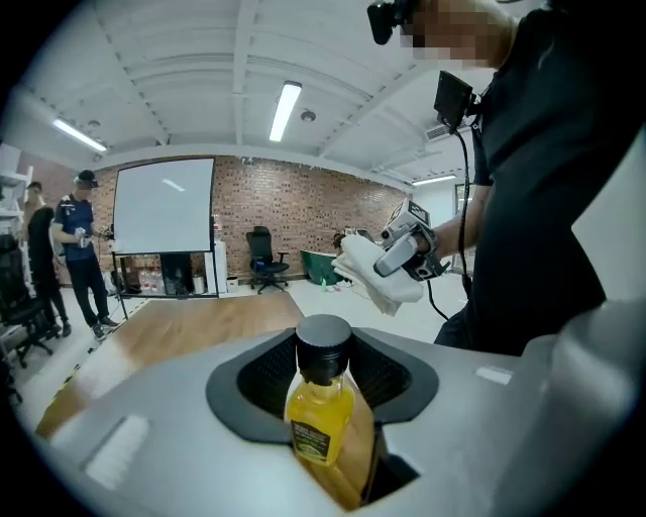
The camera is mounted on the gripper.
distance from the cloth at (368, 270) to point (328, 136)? 337 centimeters
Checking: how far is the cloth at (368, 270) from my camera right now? 22 centimeters
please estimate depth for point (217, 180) 235 centimeters
